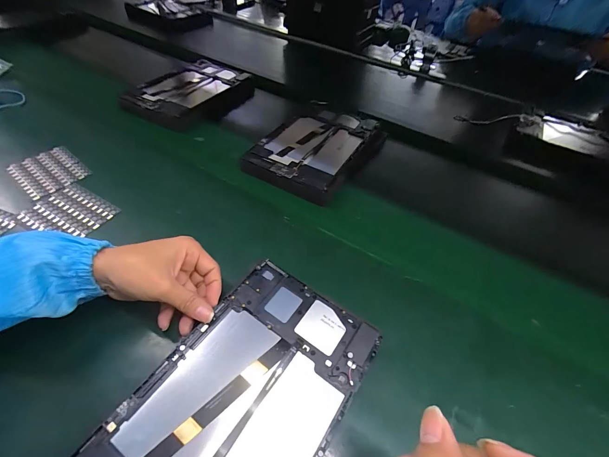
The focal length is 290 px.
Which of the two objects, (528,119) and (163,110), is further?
(528,119)

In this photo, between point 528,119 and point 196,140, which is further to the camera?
point 528,119

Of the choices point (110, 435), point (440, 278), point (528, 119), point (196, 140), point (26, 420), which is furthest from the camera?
point (528, 119)

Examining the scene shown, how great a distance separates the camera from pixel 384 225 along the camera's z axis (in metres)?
0.409

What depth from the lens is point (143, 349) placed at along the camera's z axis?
290 mm

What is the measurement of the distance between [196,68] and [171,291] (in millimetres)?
591

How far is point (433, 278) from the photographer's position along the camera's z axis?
1.166ft

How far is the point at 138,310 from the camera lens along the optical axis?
303 millimetres

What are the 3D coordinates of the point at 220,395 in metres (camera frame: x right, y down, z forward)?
(-0.070, 0.140, 0.246)

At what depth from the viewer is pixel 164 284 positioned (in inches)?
10.41

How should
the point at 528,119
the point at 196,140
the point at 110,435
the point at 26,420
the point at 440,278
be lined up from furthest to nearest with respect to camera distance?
the point at 528,119 > the point at 196,140 > the point at 440,278 > the point at 26,420 > the point at 110,435

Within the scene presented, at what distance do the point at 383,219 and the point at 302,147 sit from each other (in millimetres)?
177

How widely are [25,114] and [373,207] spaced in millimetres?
652

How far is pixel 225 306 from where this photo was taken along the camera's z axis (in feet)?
0.956

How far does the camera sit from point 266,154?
18.14 inches

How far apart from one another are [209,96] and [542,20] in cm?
107.3

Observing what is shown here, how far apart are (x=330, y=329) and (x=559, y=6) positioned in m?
1.255

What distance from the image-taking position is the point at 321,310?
11.64 inches

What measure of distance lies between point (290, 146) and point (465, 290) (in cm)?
32.5

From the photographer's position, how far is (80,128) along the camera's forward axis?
54.5 centimetres

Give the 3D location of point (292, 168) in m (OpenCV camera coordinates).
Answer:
(-0.018, -0.091, 0.445)

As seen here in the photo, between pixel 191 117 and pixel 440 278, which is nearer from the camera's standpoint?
pixel 440 278

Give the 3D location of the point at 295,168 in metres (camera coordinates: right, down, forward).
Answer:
(-0.014, -0.091, 0.447)
